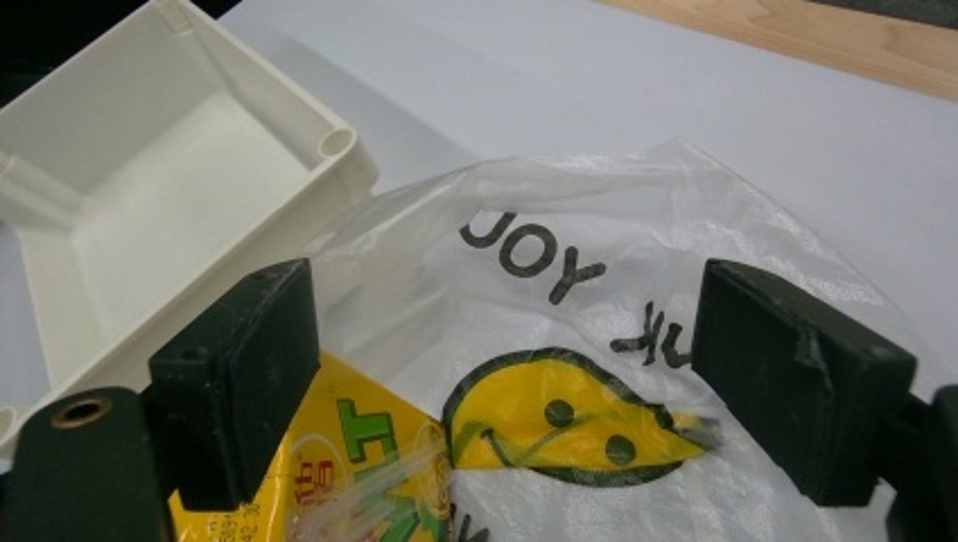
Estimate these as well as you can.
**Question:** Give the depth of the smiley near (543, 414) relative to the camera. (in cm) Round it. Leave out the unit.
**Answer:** 20

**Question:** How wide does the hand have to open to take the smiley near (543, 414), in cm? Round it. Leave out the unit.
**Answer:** 5

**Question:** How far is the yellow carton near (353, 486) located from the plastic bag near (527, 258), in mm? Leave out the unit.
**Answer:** 129

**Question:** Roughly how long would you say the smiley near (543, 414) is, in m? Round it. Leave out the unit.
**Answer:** 0.11

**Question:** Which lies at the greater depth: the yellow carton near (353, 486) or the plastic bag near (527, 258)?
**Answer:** plastic bag

